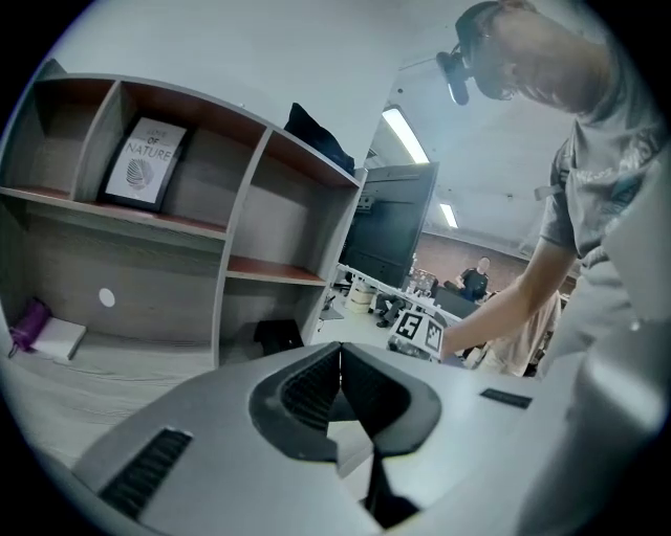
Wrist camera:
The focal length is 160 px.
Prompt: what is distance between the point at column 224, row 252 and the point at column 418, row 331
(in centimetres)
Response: 37.0 cm

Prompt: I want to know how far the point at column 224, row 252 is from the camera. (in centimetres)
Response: 24.1 cm

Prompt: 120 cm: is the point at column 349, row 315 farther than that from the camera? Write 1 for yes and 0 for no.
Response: 1

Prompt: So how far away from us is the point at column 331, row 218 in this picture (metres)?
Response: 0.450 m

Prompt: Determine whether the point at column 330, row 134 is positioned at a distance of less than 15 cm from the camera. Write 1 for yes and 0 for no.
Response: 0

